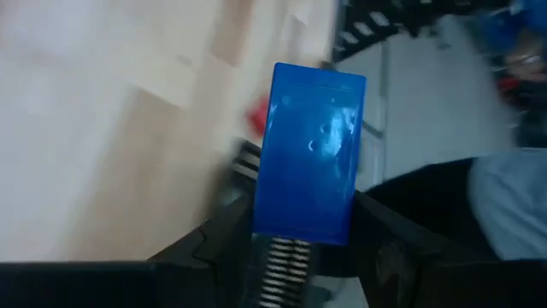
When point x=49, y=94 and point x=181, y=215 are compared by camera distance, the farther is point x=181, y=215.
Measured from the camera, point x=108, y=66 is two hundred thirty-five millimetres away.
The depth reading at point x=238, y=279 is eighty-two millimetres.
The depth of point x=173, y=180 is two hundred fifty-three millimetres.
